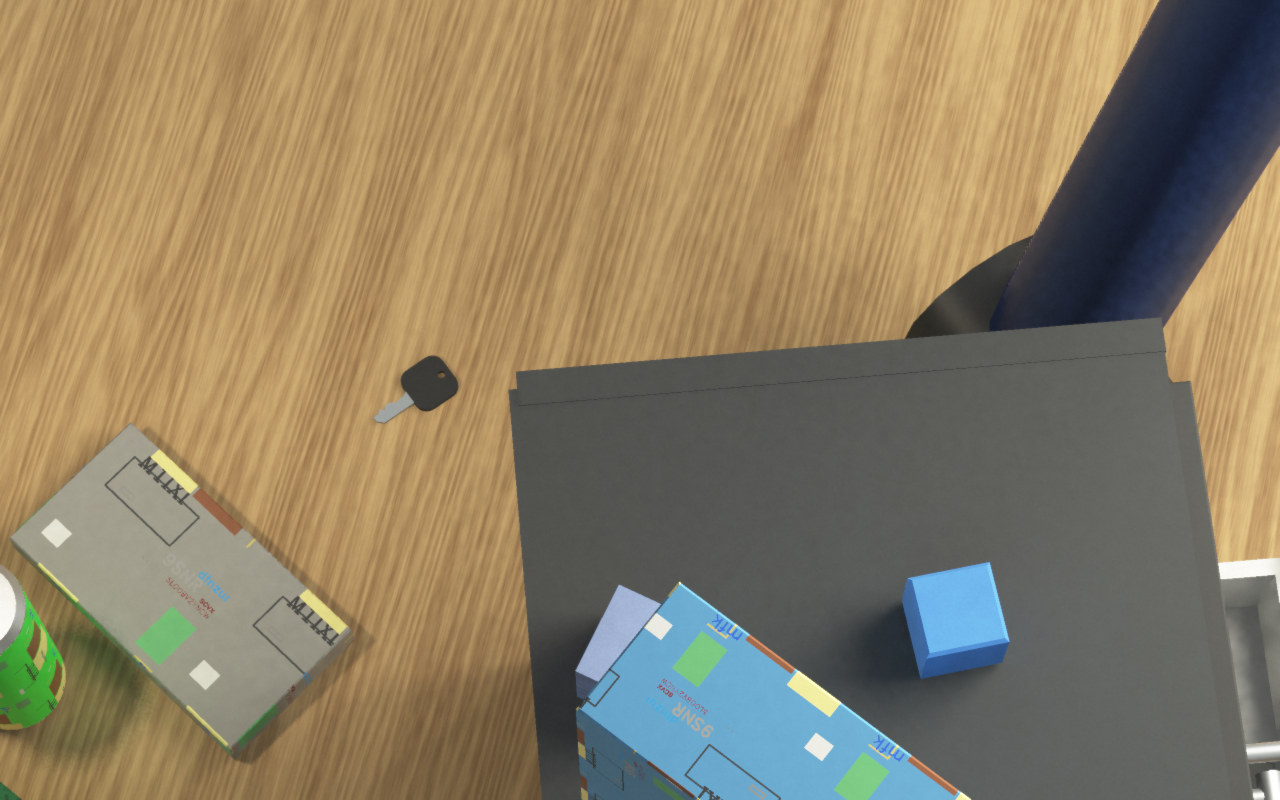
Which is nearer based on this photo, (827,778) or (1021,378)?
(827,778)

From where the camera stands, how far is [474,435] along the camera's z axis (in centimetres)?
186.1

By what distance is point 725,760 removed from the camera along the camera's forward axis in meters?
1.08

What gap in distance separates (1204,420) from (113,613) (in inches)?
22.66

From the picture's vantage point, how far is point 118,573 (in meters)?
1.81

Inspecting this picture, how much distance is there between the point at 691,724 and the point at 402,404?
31.29 inches

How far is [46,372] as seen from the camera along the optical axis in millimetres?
1872

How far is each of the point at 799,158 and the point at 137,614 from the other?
1.413ft

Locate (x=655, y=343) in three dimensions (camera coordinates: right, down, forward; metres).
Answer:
(0.008, -0.030, 1.878)

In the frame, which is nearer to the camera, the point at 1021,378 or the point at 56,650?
the point at 1021,378

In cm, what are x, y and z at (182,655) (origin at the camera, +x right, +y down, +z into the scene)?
(-23.2, 12.9, 179.8)

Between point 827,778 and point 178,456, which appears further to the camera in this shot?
point 178,456

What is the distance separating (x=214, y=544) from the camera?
1.82 meters

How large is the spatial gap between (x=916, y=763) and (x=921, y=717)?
28.5cm

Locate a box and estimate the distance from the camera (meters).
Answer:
[182,590], 1.810 meters

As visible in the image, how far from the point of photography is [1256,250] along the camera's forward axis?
189.6cm

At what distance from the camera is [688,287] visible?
188.9cm

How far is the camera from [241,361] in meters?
1.87
